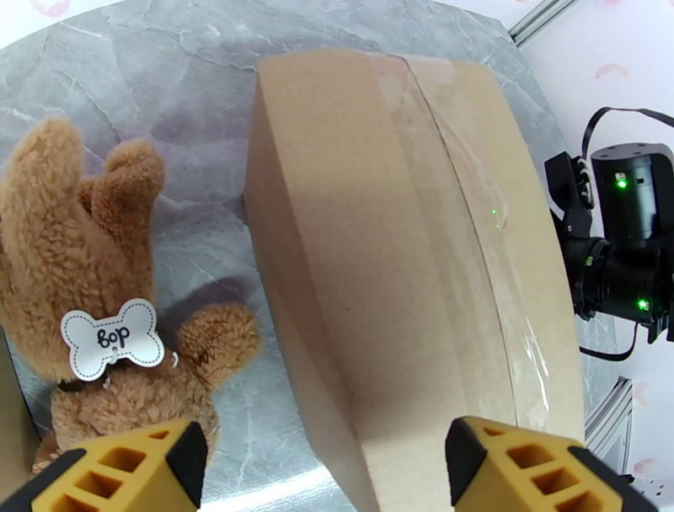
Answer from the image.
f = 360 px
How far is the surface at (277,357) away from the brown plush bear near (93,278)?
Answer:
They're about 16.2cm apart.
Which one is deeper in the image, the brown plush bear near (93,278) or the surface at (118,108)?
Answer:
I think the surface at (118,108).
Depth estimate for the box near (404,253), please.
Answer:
The camera is 12.6cm from the box near (404,253).
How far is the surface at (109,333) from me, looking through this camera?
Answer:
About 14.3cm from the camera.
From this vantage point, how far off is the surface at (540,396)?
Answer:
About 13.8cm from the camera.
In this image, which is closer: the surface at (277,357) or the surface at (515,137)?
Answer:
The surface at (515,137) sits closer.
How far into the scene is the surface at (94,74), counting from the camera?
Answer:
I'd estimate 25.0cm.
